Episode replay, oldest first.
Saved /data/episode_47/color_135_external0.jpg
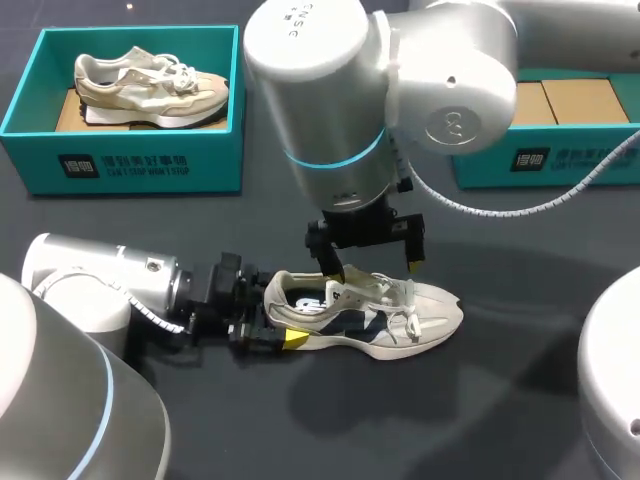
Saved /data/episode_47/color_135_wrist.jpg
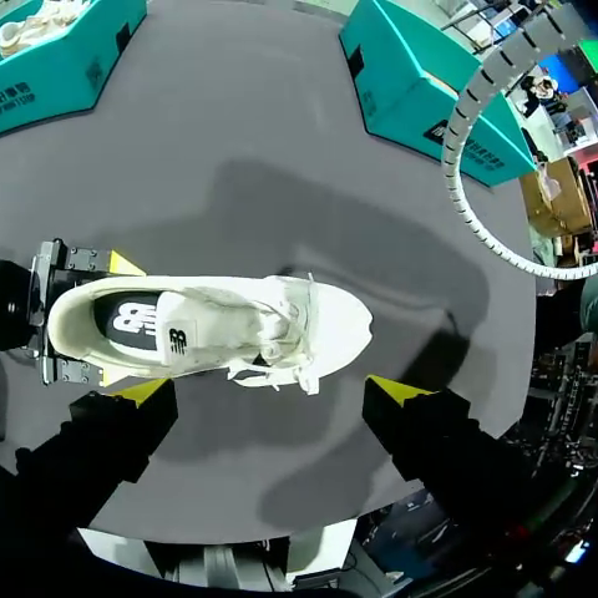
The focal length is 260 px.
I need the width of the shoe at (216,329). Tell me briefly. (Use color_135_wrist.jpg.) About 69 millimeters.
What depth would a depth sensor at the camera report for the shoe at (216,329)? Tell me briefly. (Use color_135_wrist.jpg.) 190 millimeters or so.
